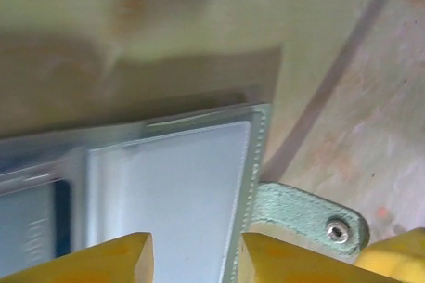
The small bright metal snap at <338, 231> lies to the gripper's right.
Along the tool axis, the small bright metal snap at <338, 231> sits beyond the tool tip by 1.7 inches.
